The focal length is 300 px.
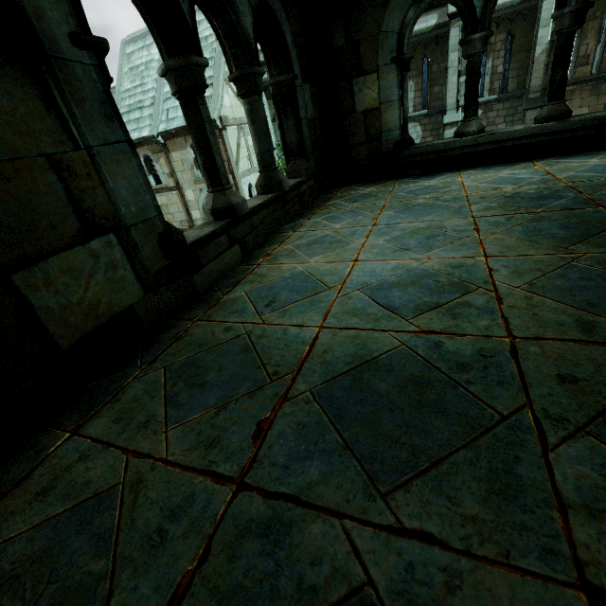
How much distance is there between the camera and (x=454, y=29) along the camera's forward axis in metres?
14.6

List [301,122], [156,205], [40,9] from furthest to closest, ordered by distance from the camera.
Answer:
[301,122] > [156,205] > [40,9]

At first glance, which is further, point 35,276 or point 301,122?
point 301,122

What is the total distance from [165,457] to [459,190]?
3.81 m

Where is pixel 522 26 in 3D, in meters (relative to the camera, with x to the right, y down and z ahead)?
(10.18, -12.82, 14.08)

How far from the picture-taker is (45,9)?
1400mm

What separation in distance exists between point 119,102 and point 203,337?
24768 millimetres

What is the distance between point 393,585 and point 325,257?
2.10 m

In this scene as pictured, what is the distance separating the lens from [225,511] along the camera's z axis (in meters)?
0.91

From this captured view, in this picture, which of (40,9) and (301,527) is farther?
(40,9)

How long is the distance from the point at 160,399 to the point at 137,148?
74.7ft

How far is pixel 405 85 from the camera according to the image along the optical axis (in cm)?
435

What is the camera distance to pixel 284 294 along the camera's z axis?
82.0 inches

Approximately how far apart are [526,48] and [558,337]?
20.3 meters

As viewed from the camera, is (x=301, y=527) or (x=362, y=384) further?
(x=362, y=384)

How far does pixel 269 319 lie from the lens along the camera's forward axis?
1.83m

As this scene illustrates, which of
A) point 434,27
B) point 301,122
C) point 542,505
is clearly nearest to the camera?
point 542,505

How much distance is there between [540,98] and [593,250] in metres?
18.9

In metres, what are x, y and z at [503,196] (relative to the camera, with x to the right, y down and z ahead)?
(1.99, -1.06, 3.01)

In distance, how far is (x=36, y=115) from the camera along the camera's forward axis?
4.53ft

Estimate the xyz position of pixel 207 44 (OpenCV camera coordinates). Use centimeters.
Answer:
(-534, -1453, 1700)

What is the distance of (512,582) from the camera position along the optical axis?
66 cm

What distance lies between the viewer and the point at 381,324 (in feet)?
5.15
